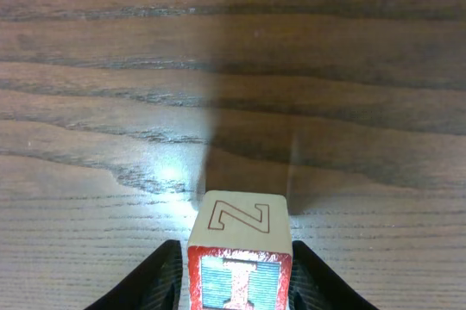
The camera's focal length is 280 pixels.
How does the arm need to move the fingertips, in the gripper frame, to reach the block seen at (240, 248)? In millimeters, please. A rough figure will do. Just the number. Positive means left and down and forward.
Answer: [-3, -15, -12]
